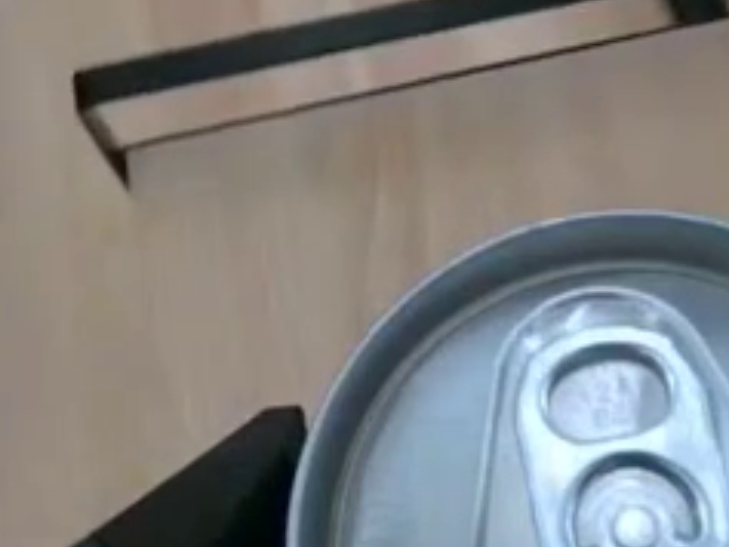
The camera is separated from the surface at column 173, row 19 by 49.4 centimetres.
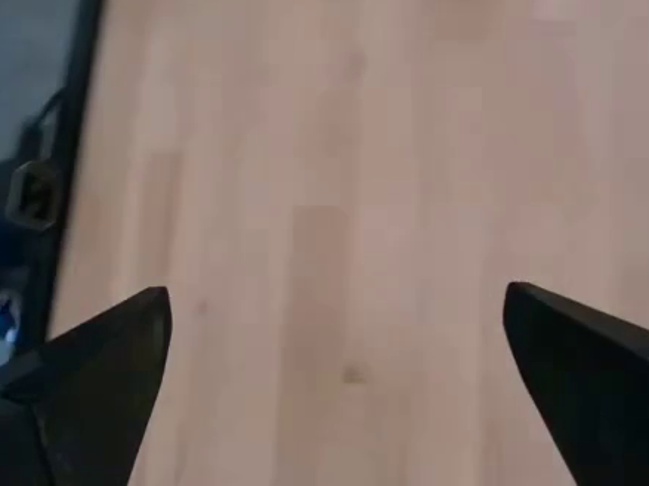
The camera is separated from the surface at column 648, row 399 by 7.2 centimetres.
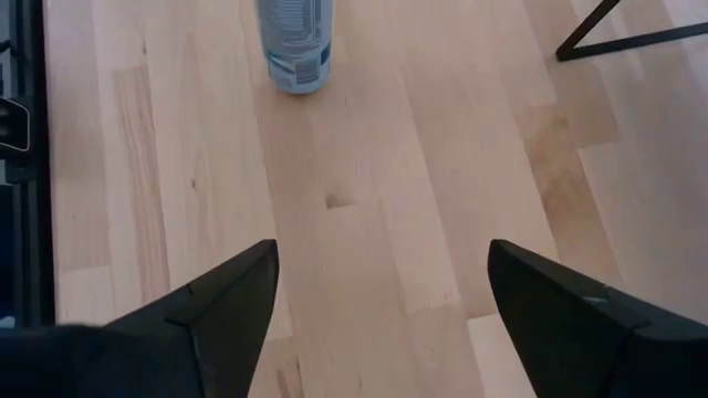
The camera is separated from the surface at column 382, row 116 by 33.2 centimetres.
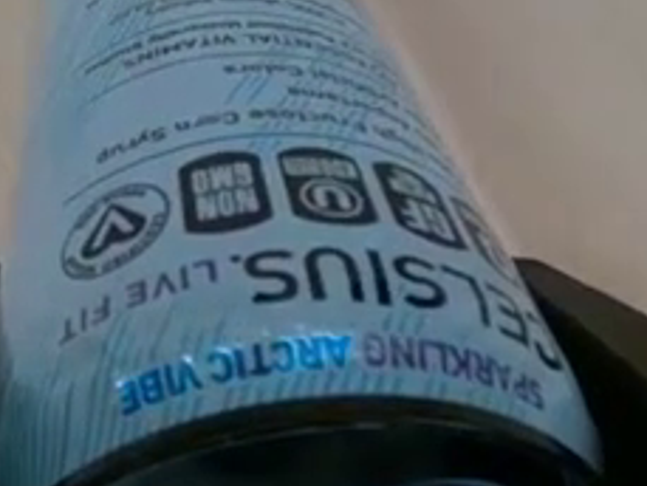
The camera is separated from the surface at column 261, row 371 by 6.6 centimetres.
